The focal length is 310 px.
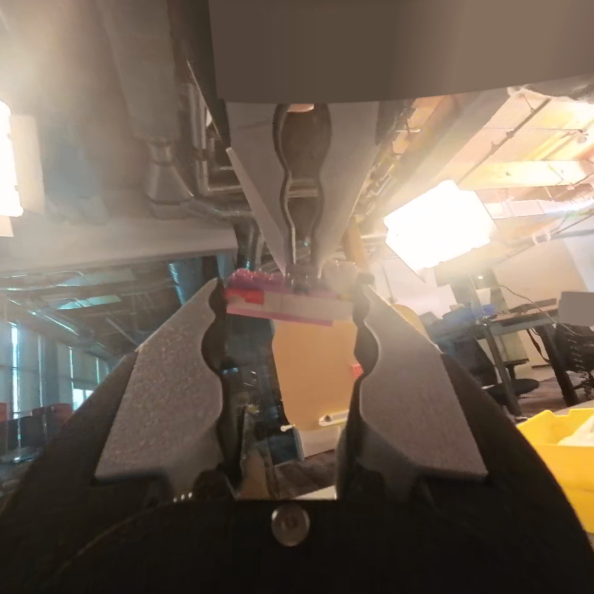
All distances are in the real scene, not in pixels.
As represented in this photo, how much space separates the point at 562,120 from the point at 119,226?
5.560 m

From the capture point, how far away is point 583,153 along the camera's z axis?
5050 millimetres

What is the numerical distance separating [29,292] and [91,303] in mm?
734

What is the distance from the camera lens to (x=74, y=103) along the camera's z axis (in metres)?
2.173

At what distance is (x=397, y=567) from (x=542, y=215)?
632.2 cm

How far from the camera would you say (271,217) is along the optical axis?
13.8 cm

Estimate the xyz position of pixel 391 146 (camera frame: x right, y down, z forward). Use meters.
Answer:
(0.940, -1.501, 3.200)

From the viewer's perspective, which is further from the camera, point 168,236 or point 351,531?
point 168,236

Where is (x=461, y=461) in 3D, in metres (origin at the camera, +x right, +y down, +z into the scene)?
(0.034, 0.034, 0.062)

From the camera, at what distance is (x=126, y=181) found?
298.2 cm

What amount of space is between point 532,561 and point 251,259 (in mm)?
3766

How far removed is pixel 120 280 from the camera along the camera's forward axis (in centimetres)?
387.4

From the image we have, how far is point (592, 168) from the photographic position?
16.935ft

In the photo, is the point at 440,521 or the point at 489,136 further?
the point at 489,136

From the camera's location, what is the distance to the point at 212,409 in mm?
72

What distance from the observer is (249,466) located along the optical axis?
2.741 metres

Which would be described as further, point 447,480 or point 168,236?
point 168,236

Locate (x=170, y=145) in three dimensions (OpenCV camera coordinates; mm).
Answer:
(-983, -1161, 2423)

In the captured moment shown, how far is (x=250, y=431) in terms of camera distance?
162.15 inches

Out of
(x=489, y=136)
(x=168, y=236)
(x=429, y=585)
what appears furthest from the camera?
(x=489, y=136)

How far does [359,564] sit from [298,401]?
58.1 centimetres

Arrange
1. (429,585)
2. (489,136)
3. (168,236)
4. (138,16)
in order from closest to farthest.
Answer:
(429,585) → (138,16) → (168,236) → (489,136)

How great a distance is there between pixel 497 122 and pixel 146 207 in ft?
13.845
